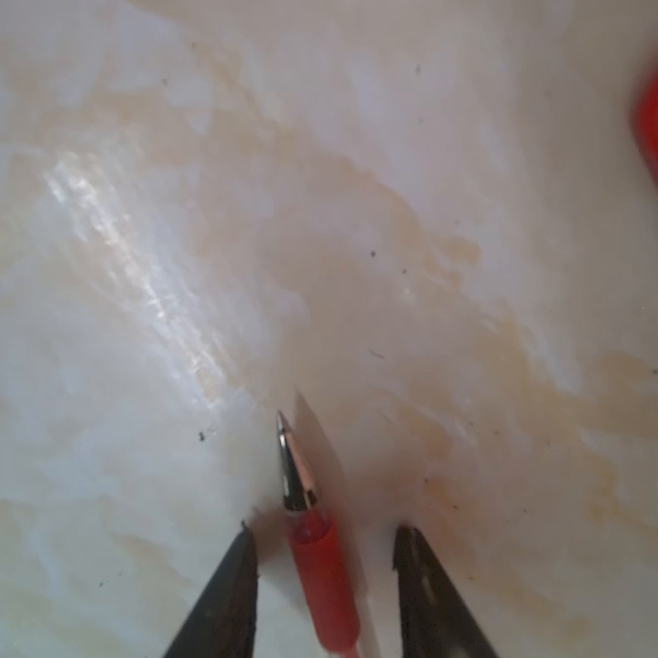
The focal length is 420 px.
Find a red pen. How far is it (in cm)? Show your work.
Location: (313, 527)
Edges: (296, 567), (343, 554)
Span in pixels = sqrt((343 - 296)^2 + (567 - 554)^2) = 49 px
Real span: about 1.0 cm
Depth = focal length * real span / span in pixels = 420 * 1.0 / 49 = 8.6 cm
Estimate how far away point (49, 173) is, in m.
0.075
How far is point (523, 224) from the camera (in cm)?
7.4
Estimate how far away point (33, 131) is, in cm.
7.2
